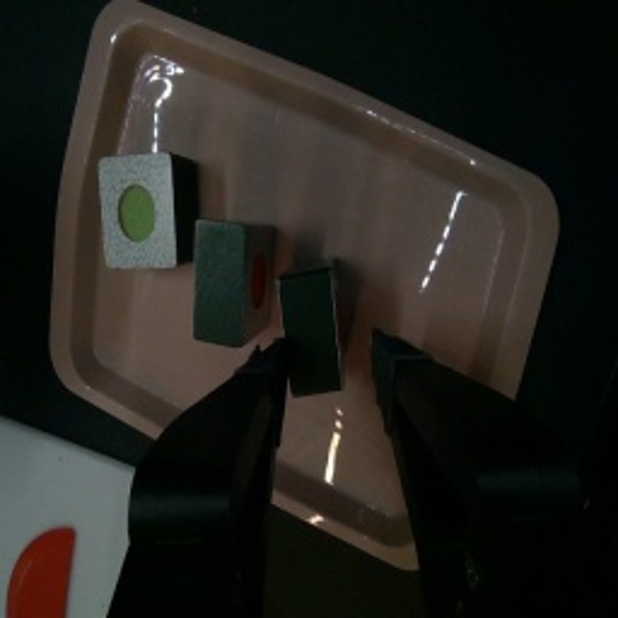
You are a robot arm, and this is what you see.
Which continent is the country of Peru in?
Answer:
Peru is in South America.
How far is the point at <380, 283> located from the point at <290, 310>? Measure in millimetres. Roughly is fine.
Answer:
45
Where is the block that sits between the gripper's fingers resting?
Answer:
It is resting on the tray, next to another block.
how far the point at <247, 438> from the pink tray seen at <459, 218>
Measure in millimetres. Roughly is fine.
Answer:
112
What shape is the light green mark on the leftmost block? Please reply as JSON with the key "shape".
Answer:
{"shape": "oval"}
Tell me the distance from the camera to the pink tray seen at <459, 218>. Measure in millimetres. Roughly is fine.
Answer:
153
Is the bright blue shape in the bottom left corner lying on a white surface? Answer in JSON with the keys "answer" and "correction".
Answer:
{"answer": "no", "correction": "The shape in the bottom left corner on the white surface is red-orange, not blue."}
